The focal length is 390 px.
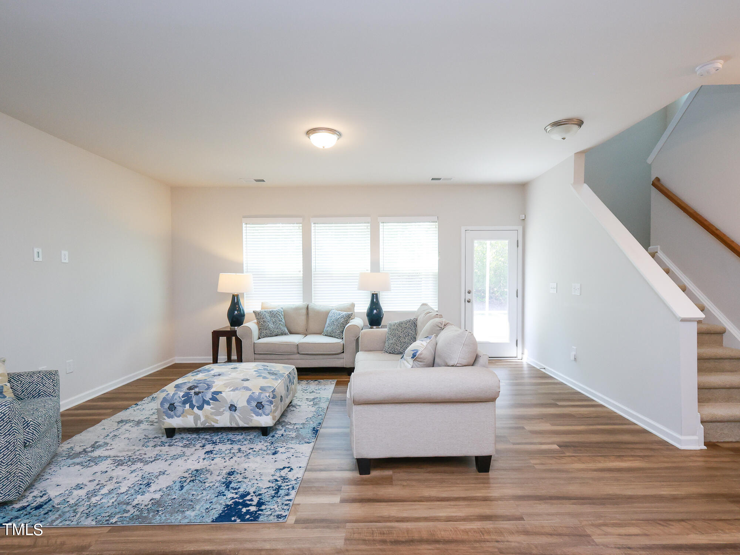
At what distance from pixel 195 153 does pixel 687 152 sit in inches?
211

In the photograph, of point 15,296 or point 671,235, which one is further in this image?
point 671,235

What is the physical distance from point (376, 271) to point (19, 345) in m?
4.16

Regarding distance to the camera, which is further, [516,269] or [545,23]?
[516,269]

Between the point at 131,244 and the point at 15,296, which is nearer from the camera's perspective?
the point at 15,296

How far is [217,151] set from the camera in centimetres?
424

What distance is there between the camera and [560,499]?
2.20 metres

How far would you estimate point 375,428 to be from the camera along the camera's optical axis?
248cm

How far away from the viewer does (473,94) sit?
292 centimetres

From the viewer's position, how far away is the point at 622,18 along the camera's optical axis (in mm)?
2029

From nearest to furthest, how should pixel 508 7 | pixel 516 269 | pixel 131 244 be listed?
pixel 508 7 → pixel 131 244 → pixel 516 269

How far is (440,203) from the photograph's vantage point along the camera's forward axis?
5977 millimetres

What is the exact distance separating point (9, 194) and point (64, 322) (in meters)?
1.28

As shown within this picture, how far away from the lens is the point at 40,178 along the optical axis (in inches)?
143

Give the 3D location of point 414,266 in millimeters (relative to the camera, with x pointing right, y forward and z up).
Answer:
(690, 5996, 169)

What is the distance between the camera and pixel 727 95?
12.2 feet

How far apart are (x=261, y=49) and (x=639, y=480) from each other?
11.5ft

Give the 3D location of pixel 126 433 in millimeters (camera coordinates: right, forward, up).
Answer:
(-1985, 3154, -1274)

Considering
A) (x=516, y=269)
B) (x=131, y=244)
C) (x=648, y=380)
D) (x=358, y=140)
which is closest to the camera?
(x=648, y=380)

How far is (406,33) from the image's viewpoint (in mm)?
2168

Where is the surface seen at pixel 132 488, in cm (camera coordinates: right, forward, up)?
(-144, 234, -128)

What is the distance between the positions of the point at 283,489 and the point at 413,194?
462 cm

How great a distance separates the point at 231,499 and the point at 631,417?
3311 mm
